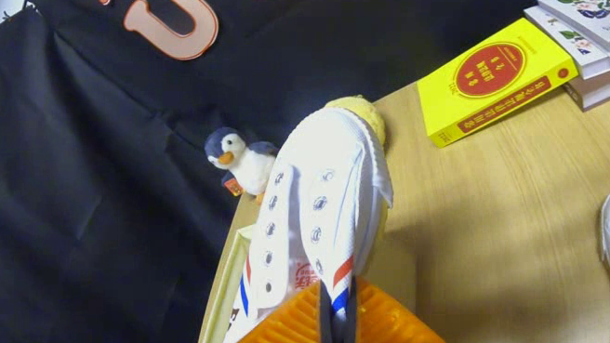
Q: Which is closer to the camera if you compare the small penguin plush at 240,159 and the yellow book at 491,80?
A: The yellow book.
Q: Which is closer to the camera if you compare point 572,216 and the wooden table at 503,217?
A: Point 572,216.
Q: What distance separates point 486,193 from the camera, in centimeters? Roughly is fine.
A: 35 centimeters.
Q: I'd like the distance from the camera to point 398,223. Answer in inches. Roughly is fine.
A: 17 inches.
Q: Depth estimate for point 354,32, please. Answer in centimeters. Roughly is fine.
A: 65 centimeters.
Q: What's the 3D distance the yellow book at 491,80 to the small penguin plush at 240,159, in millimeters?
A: 538 millimeters.
